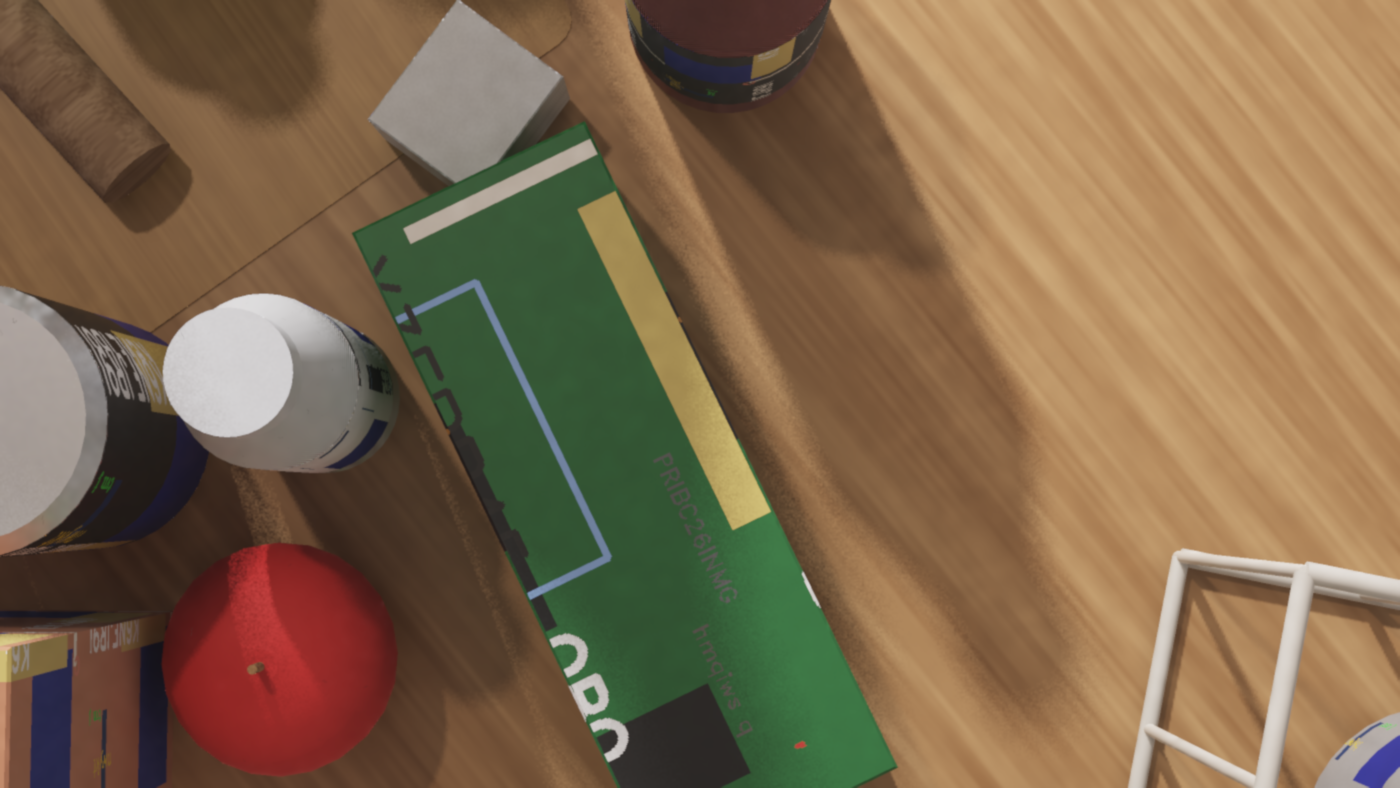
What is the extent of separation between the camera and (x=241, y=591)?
59.5cm

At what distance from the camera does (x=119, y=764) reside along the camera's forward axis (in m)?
0.586

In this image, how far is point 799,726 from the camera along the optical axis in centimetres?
57.5

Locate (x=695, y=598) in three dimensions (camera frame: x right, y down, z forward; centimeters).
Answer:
(-0.1, 5.3, 57.6)

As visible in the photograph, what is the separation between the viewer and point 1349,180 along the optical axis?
0.654 metres

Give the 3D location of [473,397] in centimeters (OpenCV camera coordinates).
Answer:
(-5.9, 0.1, 57.9)

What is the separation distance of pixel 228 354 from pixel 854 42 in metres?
0.228

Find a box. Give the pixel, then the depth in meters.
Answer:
(618, 481), 0.578 meters

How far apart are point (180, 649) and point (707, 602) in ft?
0.469

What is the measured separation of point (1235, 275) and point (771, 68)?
0.157 m

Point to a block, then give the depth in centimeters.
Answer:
(469,99), 61.9 centimeters

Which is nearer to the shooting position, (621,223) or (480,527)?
(621,223)

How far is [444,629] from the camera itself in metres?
0.648

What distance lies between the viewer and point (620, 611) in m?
0.576

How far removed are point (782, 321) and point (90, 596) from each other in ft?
0.710

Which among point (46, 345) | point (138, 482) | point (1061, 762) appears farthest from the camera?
point (1061, 762)

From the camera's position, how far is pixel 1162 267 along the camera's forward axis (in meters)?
0.653

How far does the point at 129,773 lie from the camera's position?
1.955 feet

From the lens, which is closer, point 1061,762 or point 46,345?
point 46,345
